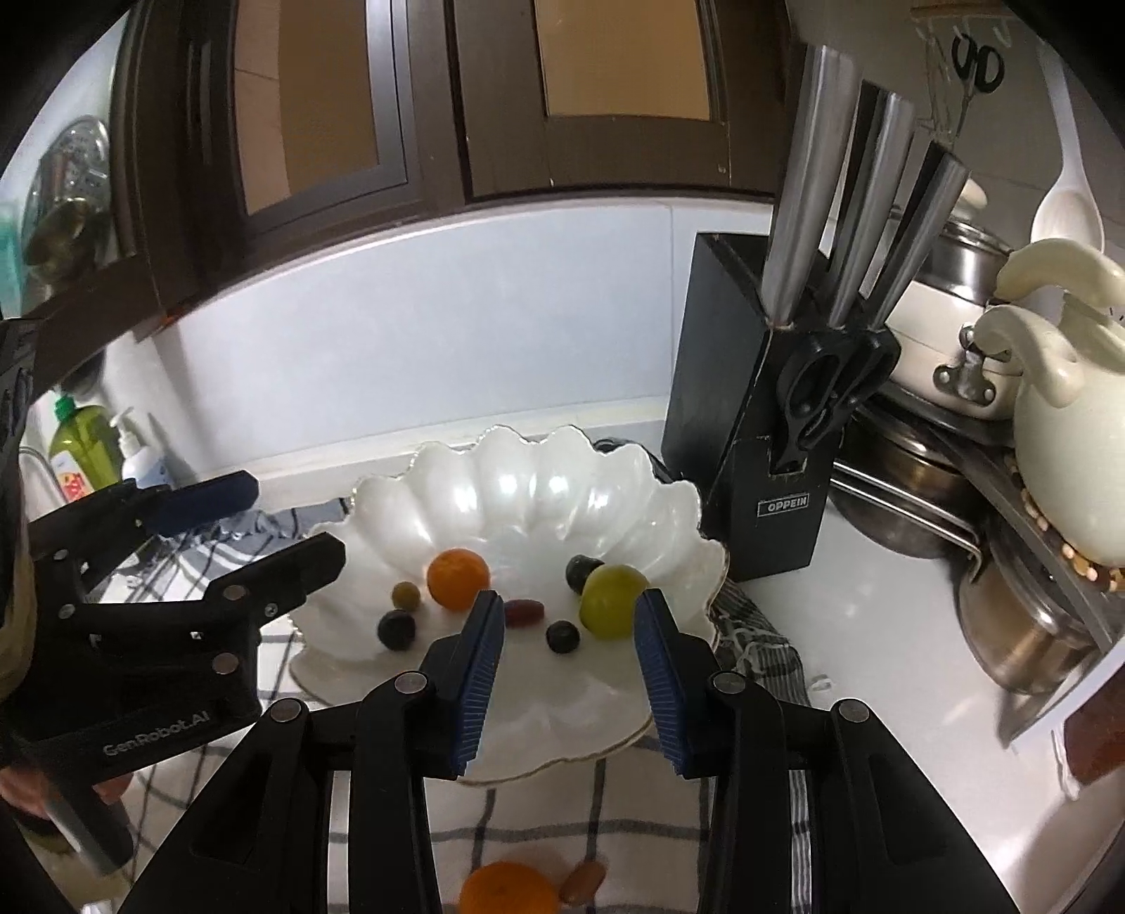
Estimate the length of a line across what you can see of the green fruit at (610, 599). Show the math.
True span ≈ 4.8 cm
Edge pixels: (597, 637), (624, 565)
Apparent span = √((624 − 597)² + (637 − 565)²) = 77 px
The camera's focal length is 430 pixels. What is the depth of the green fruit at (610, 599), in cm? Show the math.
Depth = focal length × true span / apparent span = 430 × 4.8 / 77 = 26.8 cm
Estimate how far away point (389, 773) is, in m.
0.054
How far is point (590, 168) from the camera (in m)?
0.332
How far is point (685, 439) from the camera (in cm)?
32.9
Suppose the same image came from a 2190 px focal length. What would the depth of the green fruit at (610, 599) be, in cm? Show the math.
Depth = focal length × true span / apparent span = 2190 × 4.8 / 77 = 136.5 cm
